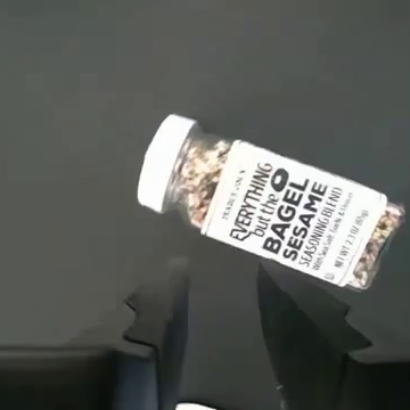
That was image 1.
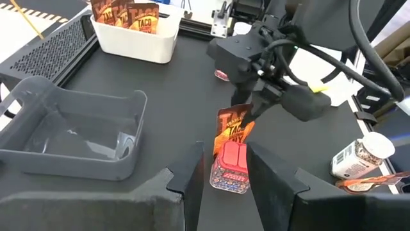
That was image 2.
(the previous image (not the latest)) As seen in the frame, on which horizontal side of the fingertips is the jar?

Right.

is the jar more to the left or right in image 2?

Right.

